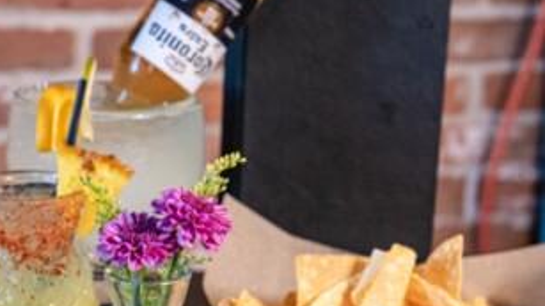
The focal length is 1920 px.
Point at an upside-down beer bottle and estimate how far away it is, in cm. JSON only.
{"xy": [192, 18], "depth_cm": 129.3}
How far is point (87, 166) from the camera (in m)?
1.114
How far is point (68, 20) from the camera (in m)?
1.883
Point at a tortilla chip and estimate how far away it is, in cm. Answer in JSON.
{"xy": [380, 301], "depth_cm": 119.0}
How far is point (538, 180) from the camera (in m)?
2.114
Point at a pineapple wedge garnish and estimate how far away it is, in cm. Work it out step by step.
Pixel: (93, 171)
Endpoints: (78, 148), (91, 232)
Size in the image = sqrt((91 - 78)**2 + (232 - 148)**2) = 85 px
Real size ~ 4.9 cm
Depth = focal length * real size / size in the image = 1920 * 4.9 / 85 = 110.7 cm
